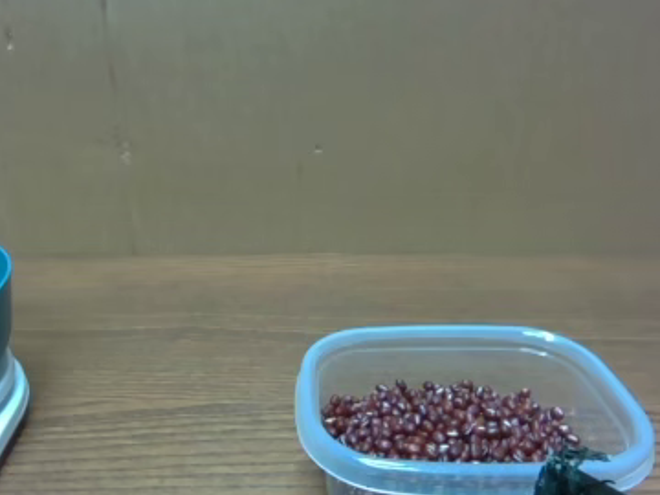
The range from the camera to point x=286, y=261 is 61.1 centimetres.
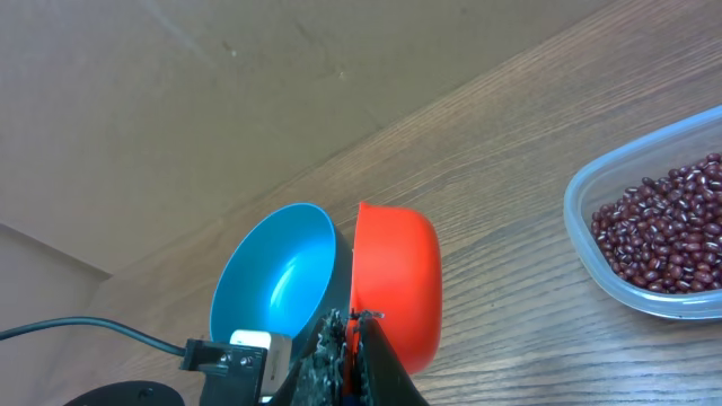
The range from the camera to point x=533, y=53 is 46.7 centimetres.
